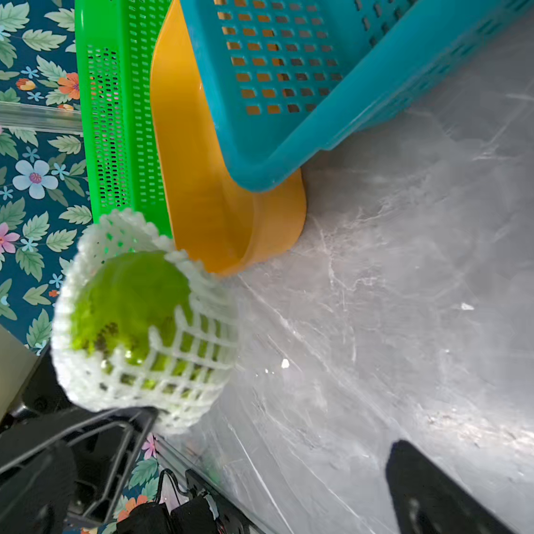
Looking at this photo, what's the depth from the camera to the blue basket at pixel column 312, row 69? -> approx. 21 cm
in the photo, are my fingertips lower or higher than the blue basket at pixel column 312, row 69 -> lower
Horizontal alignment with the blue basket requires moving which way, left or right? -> right
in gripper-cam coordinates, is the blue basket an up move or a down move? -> up
